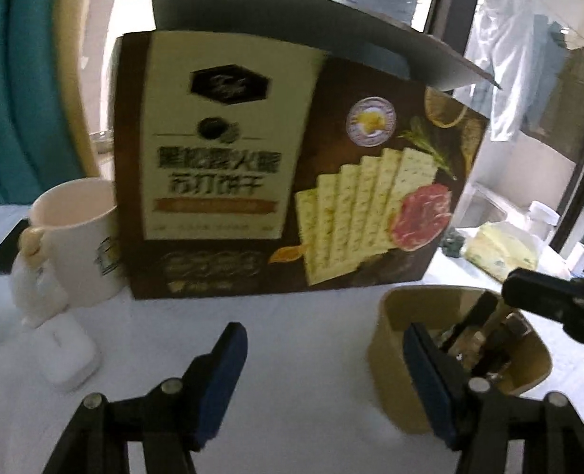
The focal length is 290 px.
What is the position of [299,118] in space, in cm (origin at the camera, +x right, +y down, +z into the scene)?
(0.3, -8.0, 18.6)

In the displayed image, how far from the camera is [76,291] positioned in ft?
0.65

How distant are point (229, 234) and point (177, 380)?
155 millimetres

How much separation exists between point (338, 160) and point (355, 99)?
0.05 metres

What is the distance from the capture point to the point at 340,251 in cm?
26.6

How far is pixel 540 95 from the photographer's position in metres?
0.90

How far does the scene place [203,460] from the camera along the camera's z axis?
13.1cm

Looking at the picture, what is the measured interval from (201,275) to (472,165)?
11.24 inches

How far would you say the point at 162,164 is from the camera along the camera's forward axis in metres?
0.18

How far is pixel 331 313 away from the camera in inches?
10.38

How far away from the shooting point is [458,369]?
75 millimetres

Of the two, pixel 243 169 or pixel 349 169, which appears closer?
pixel 243 169

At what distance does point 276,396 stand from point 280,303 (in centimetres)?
9.6

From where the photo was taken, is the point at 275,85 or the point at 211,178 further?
the point at 211,178

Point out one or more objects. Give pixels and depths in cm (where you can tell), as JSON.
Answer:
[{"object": "small white case", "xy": [63, 350]}, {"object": "tan bowl", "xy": [393, 355], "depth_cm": 16.8}, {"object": "tall cracker box", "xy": [288, 175], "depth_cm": 21.0}, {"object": "cream mug", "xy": [79, 241], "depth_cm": 18.2}]

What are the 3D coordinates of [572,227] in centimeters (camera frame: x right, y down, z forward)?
(108.3, -5.9, 73.9)

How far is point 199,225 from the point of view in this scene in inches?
8.35

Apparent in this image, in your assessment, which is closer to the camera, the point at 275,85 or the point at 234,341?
the point at 234,341
